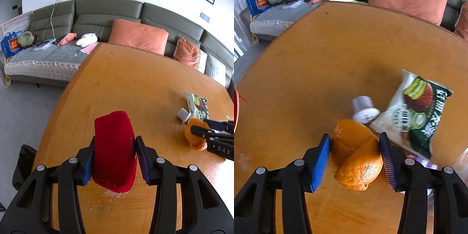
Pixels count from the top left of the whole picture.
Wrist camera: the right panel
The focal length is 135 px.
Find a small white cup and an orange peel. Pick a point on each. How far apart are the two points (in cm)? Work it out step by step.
Small white cup: pixel (364, 109), depth ≈ 14.8 cm
Orange peel: pixel (357, 153), depth ≈ 10.3 cm
Offset across the image ≈ 3.5 cm
Depth offset = 14.8 - 10.3 = 4.5 cm
Straight-line distance = √(offset across the image² + depth offset²) = √(3.5² + 4.5²) = 5.7 cm
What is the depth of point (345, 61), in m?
0.216
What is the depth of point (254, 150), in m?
0.154
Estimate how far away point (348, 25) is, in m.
0.265
